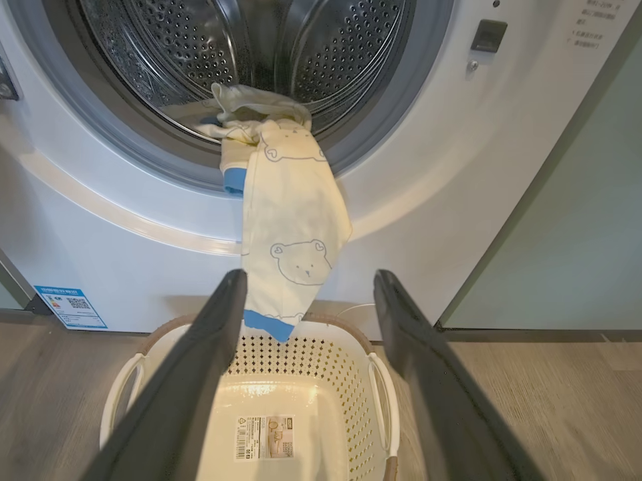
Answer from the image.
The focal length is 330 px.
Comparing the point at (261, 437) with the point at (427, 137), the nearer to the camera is the point at (427, 137).
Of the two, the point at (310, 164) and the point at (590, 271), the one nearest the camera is the point at (310, 164).
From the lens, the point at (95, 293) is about 44.4 cm away.
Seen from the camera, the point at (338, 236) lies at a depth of 32.1 cm.
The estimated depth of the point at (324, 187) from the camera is 30.4 cm.
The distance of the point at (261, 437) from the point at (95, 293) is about 30.8 cm.
